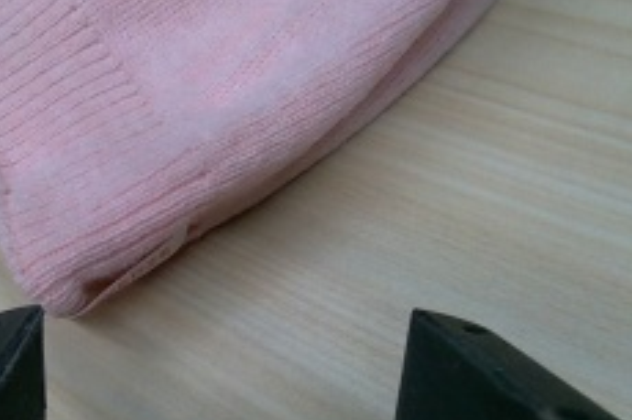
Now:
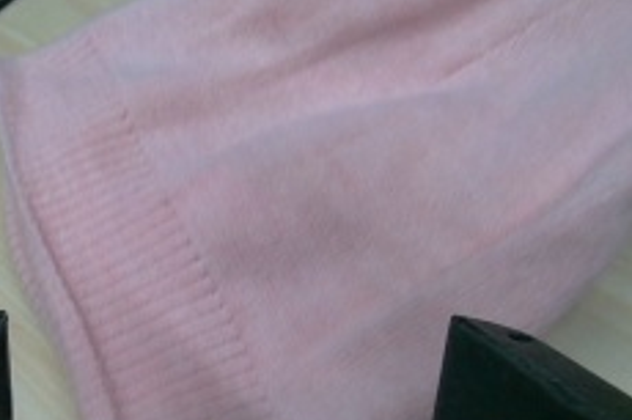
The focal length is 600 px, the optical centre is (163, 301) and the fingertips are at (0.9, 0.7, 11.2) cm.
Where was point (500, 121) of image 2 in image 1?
out of view
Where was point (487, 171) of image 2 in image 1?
out of view
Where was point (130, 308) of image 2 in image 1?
[6, 74]
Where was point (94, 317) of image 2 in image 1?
out of view
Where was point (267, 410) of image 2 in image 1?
[165, 129]
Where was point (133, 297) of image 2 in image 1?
[8, 63]
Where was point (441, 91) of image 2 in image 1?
out of view
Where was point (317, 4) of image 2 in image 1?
out of view
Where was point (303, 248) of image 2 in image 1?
out of view
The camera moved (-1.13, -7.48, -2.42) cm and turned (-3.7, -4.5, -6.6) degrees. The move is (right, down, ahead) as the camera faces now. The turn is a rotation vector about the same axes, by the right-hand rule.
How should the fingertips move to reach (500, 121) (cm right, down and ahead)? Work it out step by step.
In image 1: out of view, so can't triangulate
Depth ≈ 16.8 cm
Right of the camera = (x − centre x) × depth / focal length = (500 − 163) × 16.8 / 600 = 9.4 cm
Down from the camera = (y − centre y) × depth / focal length = (121 − 301) × 16.8 / 600 = -5.0 cm
Offset = (right, down, depth) − fingertips = (9.4, -5.0, 16.8) − (0.9, 0.7, 11.2) = (8.5, -5.7, 5.6) cm
Would closing now pinch that exact spot? no
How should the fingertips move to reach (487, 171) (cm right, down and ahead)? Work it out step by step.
In image 1: out of view, so can't triangulate
Depth ≈ 16.2 cm
Right of the camera = (x − centre x) × depth / focal length = (487 − 163) × 16.2 / 600 = 8.7 cm
Down from the camera = (y − centre y) × depth / focal length = (171 − 301) × 16.2 / 600 = -3.5 cm
Offset = (right, down, depth) − fingertips = (8.7, -3.5, 16.2) − (0.9, 0.7, 11.2) = (7.8, -4.2, 5.0) cm
Would closing now pinch that exact spot? no
